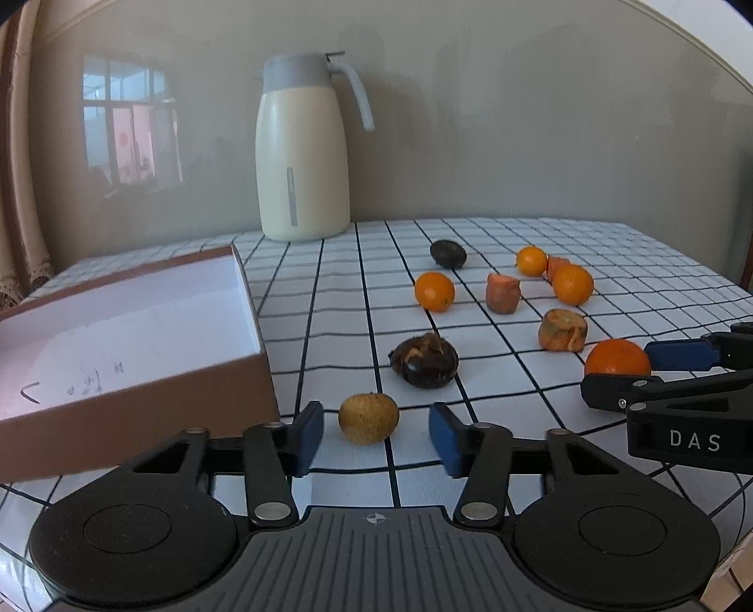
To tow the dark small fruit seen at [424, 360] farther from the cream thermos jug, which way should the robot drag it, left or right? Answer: Right
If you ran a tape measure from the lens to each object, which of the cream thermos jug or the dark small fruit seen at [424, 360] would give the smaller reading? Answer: The dark small fruit
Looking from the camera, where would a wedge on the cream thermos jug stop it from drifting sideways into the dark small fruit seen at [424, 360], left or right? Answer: Right
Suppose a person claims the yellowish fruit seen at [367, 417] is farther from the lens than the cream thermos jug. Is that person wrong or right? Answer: Wrong
